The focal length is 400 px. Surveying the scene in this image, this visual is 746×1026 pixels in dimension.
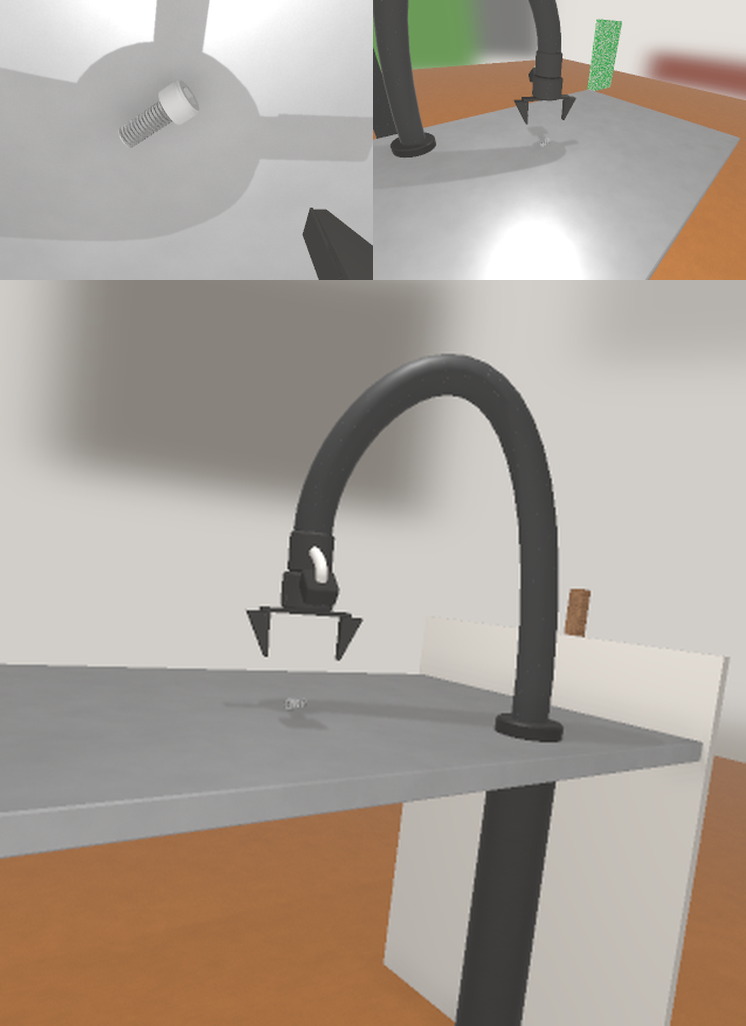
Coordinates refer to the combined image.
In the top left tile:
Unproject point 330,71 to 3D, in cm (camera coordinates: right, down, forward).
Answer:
(5.5, -2.6, 16.0)

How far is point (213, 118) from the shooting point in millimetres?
171

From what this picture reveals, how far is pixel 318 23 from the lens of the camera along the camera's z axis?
15.1 cm

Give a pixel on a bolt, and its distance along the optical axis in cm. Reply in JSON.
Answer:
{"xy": [161, 114], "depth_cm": 15.7}

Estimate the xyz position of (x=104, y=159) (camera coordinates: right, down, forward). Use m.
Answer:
(-0.038, 0.009, 0.182)

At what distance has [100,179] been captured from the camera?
188 millimetres

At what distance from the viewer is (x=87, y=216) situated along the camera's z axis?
200mm

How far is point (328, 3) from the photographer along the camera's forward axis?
0.485 feet

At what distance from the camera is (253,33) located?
6.03 inches

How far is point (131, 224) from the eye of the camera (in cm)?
20.2

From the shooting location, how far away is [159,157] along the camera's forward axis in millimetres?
181

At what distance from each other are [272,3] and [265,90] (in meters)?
0.032
